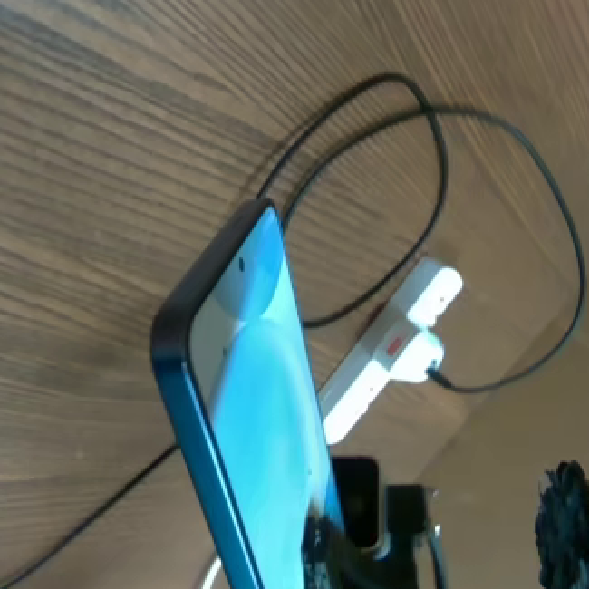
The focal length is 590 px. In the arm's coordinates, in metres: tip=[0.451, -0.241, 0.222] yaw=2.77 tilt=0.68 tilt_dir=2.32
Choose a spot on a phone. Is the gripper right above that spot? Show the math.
Phone: pixel (229, 356)
Where the gripper would land: (193, 410)
Gap right in the image: about 0.014 m
Gap up in the image: about -0.003 m
Image right, in the arm's axes = (cos(yaw), sin(yaw)) = (cos(2.77), sin(2.77)) = (-0.932, 0.363)
Image up, in the arm's axes = (-sin(yaw), cos(yaw)) = (-0.363, -0.932)
Move = gap right * image right + gap up * image up = 0.014 * (-0.932, 0.363) + (-0.003) * (-0.363, -0.932) = (-0.012, 0.008) m
Target = tip + move = (0.451, -0.241) + (-0.012, 0.008) = (0.439, -0.233) m
Distance to move = sqrt((-0.012)^2 + 0.008^2) = 0.014 m
Lined up (within 0.02 m)? 0.014 < 0.02, so yes
